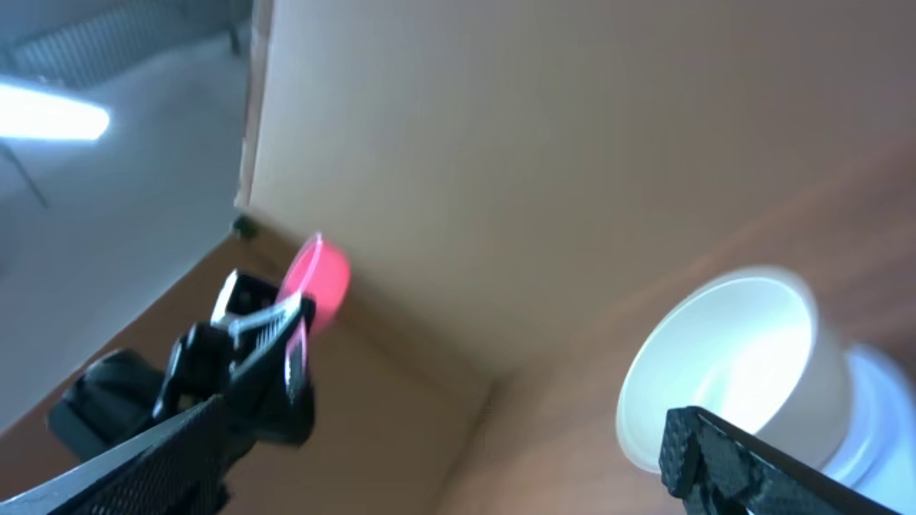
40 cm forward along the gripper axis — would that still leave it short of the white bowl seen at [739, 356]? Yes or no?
no
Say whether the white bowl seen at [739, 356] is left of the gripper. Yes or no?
no
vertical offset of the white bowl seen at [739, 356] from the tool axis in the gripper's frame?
down 16.6 cm
